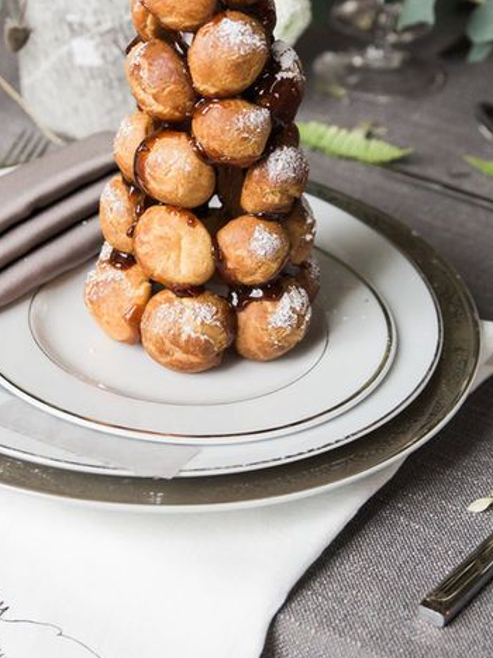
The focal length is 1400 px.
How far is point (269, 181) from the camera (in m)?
0.76
